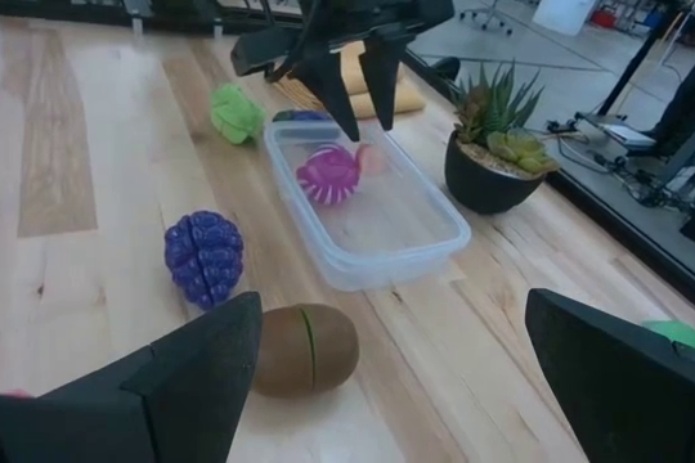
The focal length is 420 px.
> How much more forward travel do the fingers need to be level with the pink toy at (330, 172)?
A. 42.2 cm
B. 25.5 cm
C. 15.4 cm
B
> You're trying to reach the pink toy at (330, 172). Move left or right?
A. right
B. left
B
